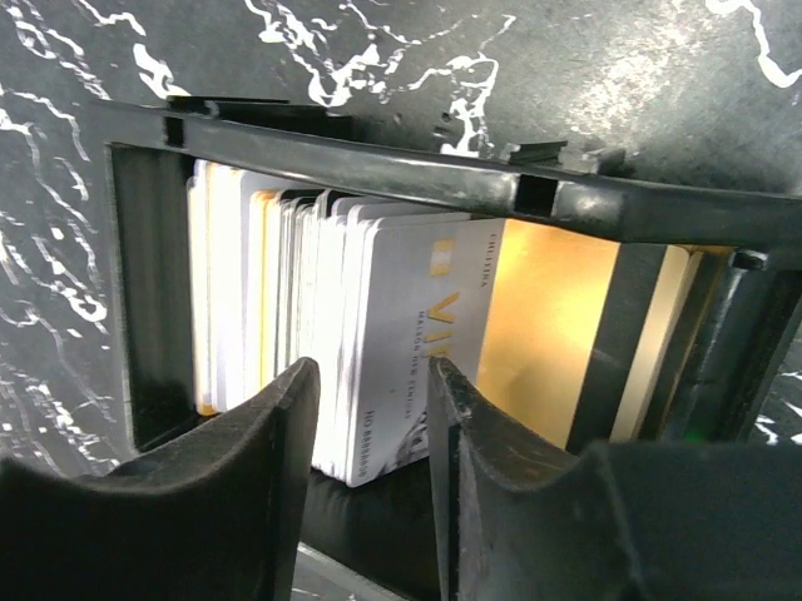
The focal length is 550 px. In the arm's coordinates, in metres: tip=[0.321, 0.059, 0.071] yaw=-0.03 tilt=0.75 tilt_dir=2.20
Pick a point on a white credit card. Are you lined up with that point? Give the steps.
White credit card: pixel (425, 303)
Going straight down, the gripper lands at: (371, 369)
Error right in the picture ≈ 0.010 m
Error up in the picture ≈ 0.016 m
Picture right, in the arm's axes = (cos(yaw), sin(yaw)) = (cos(-0.03), sin(-0.03)) = (1.000, -0.030)
Picture up, in the arm's axes = (-sin(yaw), cos(yaw)) = (0.030, 1.000)
Move = error right × picture right + error up × picture up = 0.010 × (1.000, -0.030) + 0.016 × (0.030, 1.000) = (0.010, 0.016) m
Target = tip + move = (0.321, 0.059) + (0.010, 0.016) = (0.331, 0.075) m
Distance to move = √(0.010² + 0.016²) = 0.019 m
Lined up (within 0.02 m)? 0.019 < 0.02, so yes
